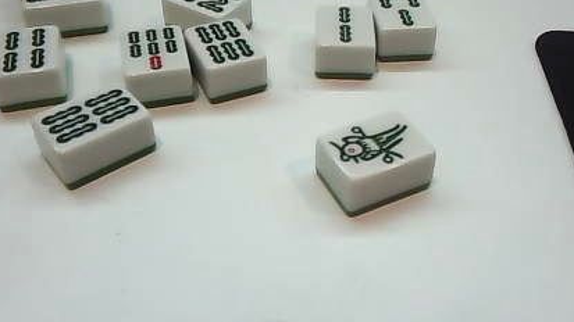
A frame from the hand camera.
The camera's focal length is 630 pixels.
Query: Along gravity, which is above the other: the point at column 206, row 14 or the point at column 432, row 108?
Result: point at column 206, row 14
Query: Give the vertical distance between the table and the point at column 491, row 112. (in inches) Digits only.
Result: 0.0
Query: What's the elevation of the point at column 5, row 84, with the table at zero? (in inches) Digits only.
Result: 0.7
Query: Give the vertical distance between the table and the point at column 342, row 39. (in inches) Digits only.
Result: 0.8
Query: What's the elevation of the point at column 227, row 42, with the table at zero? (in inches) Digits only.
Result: 0.9
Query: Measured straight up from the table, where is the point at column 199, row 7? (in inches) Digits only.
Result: 0.9
